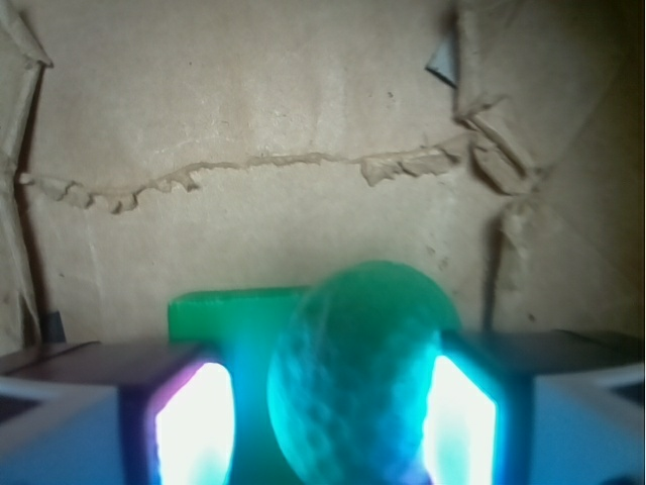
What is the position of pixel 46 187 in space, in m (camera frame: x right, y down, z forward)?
(-0.065, -0.015, 0.078)

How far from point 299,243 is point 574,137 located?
7.3cm

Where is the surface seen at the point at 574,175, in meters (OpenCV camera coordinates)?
(0.066, -0.018, 0.078)

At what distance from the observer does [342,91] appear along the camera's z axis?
0.078 m

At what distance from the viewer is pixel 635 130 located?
7.6cm

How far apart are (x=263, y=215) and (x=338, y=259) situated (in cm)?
2.1

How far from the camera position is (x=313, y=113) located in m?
0.079

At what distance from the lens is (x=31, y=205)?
0.079 meters

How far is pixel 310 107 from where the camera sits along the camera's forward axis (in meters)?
0.078

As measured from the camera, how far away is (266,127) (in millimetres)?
79

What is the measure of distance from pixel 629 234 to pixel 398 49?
7.5 cm

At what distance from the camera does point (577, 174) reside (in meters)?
0.078

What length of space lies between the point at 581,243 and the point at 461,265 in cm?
3.2

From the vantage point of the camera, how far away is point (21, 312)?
0.257ft

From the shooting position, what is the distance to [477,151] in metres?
0.079

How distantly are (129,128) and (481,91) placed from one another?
0.085 metres

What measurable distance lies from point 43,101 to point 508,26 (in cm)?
11.7

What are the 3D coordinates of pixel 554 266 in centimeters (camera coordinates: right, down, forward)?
(6.1, 0.5, 7.9)
